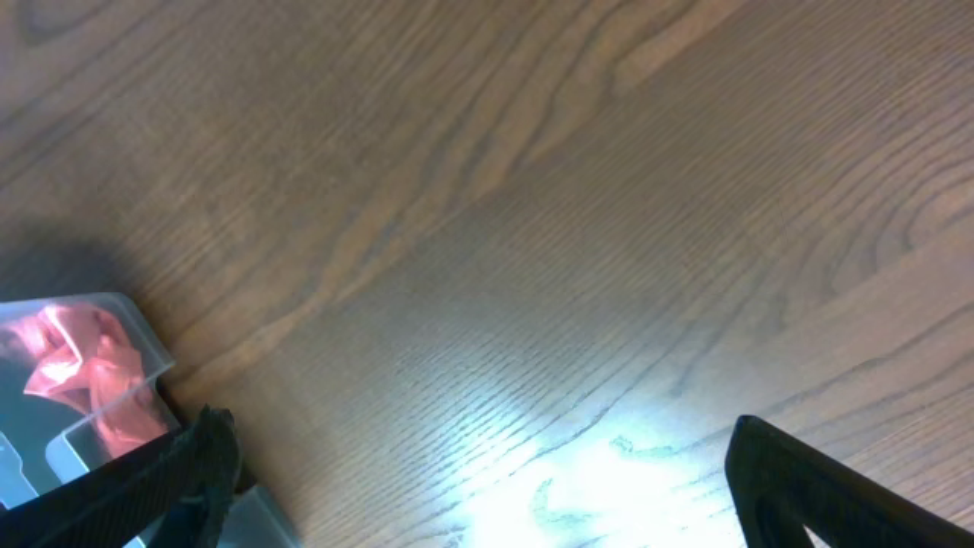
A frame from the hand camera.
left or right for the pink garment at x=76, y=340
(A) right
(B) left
(B) left
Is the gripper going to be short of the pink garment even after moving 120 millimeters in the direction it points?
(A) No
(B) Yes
(B) Yes
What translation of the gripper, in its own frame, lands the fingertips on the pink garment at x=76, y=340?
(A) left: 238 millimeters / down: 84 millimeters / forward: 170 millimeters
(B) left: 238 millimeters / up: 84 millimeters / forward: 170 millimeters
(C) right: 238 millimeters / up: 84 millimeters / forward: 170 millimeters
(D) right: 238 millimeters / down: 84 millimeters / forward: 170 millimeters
(A) left: 238 millimeters / down: 84 millimeters / forward: 170 millimeters
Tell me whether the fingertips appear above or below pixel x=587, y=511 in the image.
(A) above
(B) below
(A) above
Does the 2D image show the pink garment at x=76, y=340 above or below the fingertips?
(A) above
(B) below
(A) above
